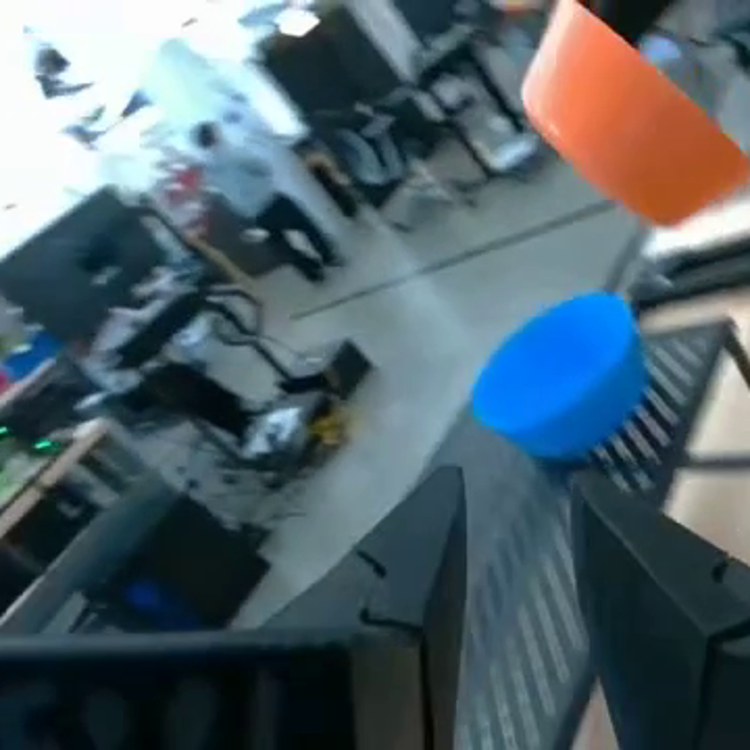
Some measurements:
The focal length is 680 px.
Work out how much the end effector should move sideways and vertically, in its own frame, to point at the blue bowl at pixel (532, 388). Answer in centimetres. 3.6cm to the right, then 11.0cm down
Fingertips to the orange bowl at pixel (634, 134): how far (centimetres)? 19.5cm
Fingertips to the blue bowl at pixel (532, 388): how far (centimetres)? 36.1cm
